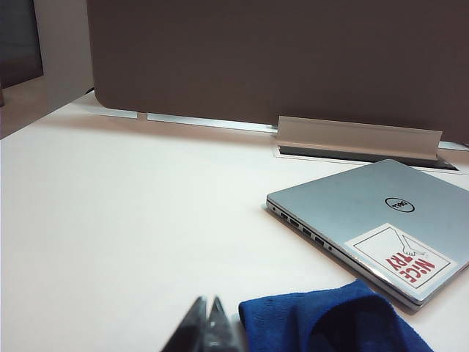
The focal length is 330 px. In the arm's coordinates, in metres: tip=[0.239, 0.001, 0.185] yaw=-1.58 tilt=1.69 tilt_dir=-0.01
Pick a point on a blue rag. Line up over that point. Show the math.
Blue rag: pixel (333, 323)
Going straight down, the gripper lands: below the picture
Gap right in the picture ≈ 0.091 m
Gap up in the picture ≈ 0.125 m
Picture right, in the arm's axes = (cos(yaw), sin(yaw)) = (cos(-1.58), sin(-1.58)) = (-0.009, -1.000)
Picture up, in the arm's axes = (-sin(yaw), cos(yaw)) = (1.000, -0.009)
Move = gap right × picture right + gap up × picture up = 0.091 × (-0.009, -1.000) + 0.125 × (1.000, -0.009) = (0.124, -0.092) m
New position = tip + move = (0.239, 0.001) + (0.124, -0.092) = (0.363, -0.091) m
Length of the move = √(0.124² + (-0.092)²) = 0.154 m
Lined up already (within 0.02 m)? 0.154 ≥ 0.02, so no
